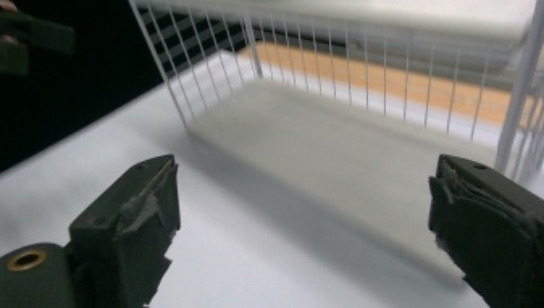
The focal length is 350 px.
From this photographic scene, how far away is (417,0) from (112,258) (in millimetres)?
194

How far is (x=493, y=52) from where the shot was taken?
151mm

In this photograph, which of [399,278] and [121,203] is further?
[399,278]

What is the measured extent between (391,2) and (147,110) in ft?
1.574

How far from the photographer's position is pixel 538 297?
0.066 metres

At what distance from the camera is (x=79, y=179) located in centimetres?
47.6

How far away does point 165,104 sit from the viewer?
0.591 metres

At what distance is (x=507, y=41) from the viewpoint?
0.146 meters

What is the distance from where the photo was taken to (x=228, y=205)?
1.268 feet

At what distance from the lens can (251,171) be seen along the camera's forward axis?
1.383 ft

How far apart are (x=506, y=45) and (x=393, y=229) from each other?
0.193 metres

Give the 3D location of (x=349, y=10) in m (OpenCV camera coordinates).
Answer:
(0.044, -0.081, 0.198)

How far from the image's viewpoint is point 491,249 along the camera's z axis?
74 mm

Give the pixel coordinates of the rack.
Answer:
[338, 60]

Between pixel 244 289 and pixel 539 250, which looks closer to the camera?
pixel 539 250

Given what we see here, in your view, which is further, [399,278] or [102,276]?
[399,278]

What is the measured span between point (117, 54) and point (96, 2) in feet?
0.423

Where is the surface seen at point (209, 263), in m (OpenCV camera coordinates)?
(-0.060, 0.105, 0.335)
